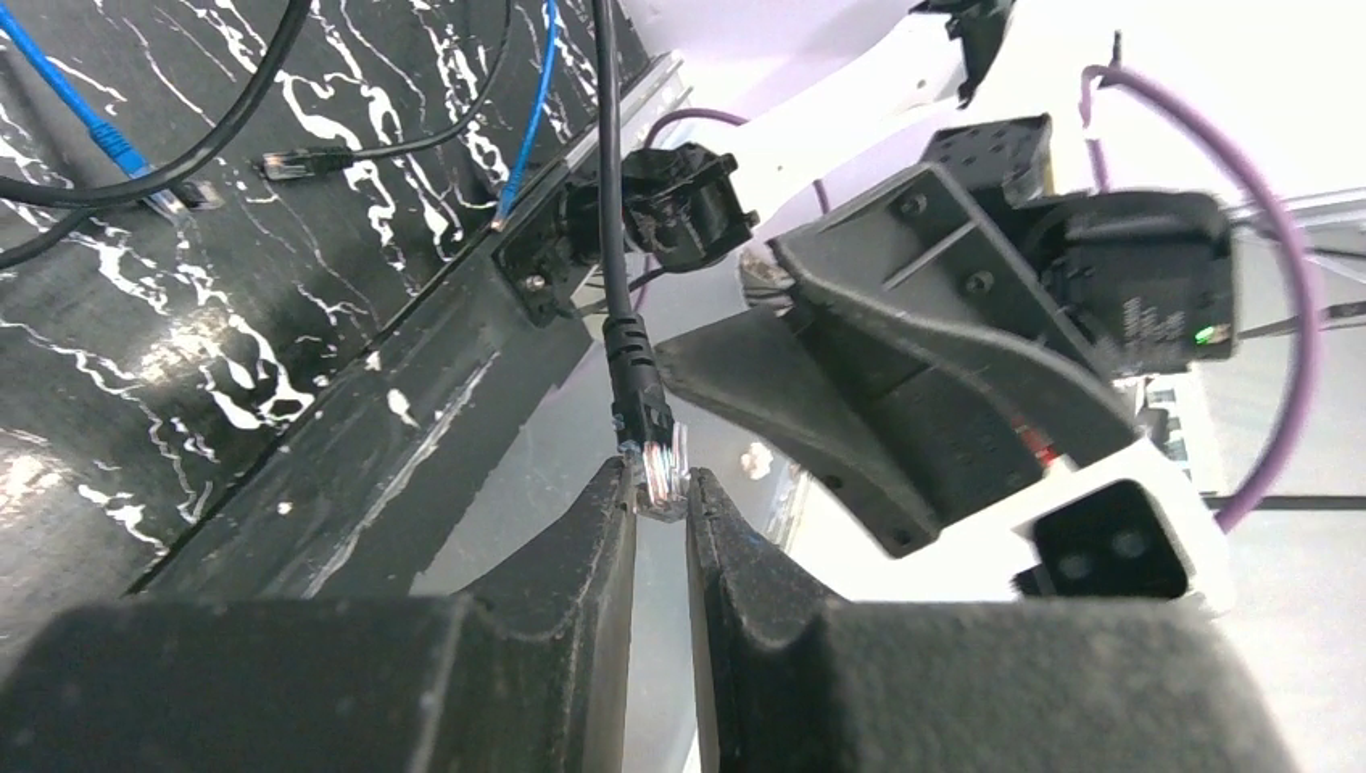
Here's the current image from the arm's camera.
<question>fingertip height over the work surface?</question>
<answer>The tips are 11.0 inches up.</answer>
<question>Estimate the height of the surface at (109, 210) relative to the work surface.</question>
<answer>It's 0.0 inches up.</answer>
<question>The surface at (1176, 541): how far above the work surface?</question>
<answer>Its height is 15.0 inches.</answer>
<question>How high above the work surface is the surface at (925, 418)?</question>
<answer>Its height is 12.3 inches.</answer>
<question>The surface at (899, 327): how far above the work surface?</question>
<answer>Its height is 12.6 inches.</answer>
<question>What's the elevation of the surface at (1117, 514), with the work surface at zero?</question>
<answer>Its height is 14.4 inches.</answer>
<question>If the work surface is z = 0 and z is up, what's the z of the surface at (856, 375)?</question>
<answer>Its height is 11.5 inches.</answer>
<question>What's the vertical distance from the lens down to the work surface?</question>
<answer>It's 14.1 inches up.</answer>
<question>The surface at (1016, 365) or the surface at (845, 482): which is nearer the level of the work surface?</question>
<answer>The surface at (845, 482) is lower.</answer>
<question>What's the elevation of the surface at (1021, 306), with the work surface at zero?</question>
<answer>Its height is 13.6 inches.</answer>
